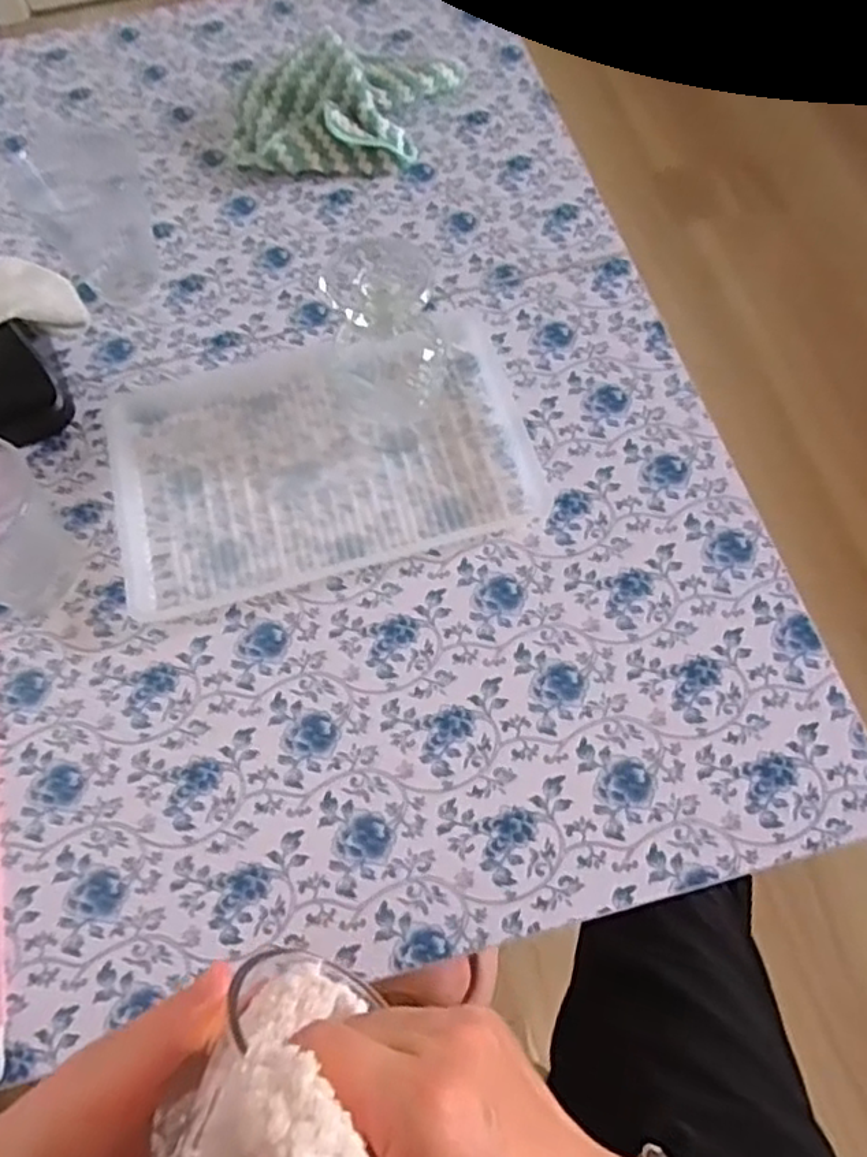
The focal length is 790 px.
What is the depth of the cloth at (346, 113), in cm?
59.7
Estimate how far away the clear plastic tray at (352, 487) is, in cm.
48.5
